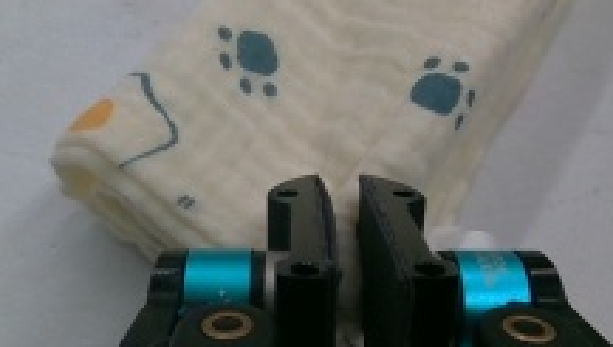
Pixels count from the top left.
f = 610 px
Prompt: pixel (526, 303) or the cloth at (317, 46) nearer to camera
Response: It's pixel (526, 303).

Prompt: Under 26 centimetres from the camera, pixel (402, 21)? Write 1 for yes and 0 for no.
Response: 1

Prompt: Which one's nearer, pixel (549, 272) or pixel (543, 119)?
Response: That's pixel (549, 272).

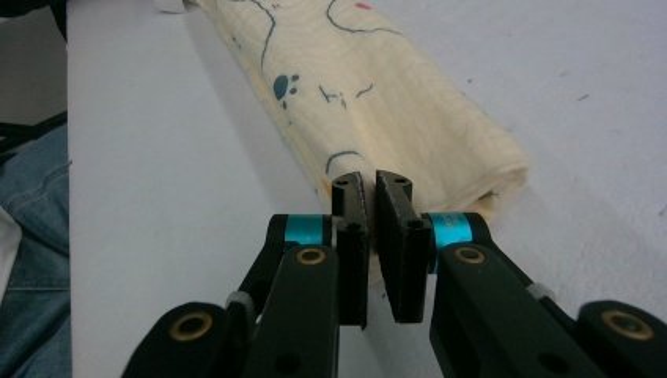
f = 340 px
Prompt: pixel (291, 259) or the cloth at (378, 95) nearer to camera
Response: It's pixel (291, 259).

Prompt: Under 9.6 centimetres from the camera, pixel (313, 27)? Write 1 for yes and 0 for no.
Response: 0

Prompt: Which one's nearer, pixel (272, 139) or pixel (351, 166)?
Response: That's pixel (351, 166).

